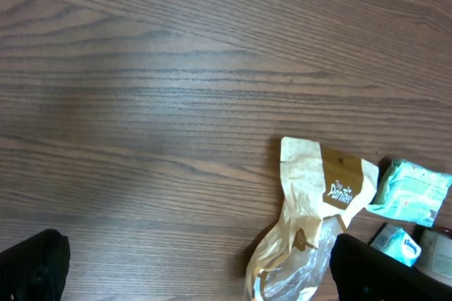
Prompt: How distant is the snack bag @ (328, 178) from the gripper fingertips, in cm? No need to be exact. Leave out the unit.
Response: 23

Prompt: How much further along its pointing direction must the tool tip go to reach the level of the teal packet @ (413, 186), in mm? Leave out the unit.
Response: 212

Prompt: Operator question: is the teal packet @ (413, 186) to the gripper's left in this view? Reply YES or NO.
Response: NO

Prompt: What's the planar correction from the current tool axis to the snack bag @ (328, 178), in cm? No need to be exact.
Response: right: 13; down: 8

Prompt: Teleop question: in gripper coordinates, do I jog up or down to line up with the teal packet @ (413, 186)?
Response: down

